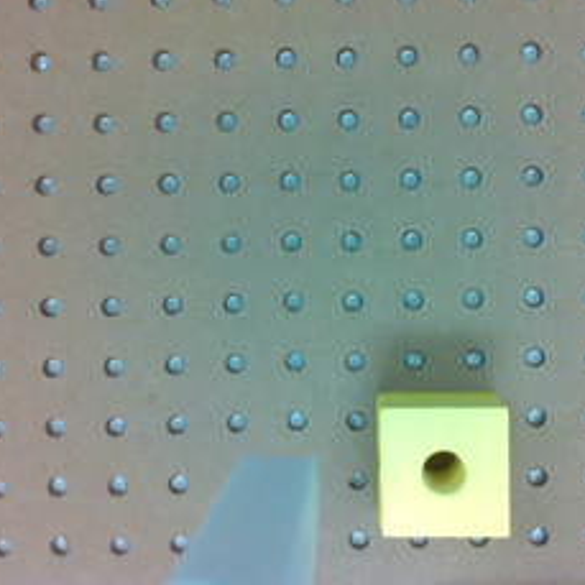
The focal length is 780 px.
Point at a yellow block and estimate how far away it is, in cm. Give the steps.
Location: (443, 440)
Edge pixels: (444, 394), (444, 535)
Apparent size = 535 − 394 = 141 px
Real size ≈ 5.3 cm
Depth = focal length × real size / apparent size = 780 × 5.3 / 141 = 29.3 cm
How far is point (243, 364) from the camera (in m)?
0.330
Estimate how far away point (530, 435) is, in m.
0.330
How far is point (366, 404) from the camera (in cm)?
33.0
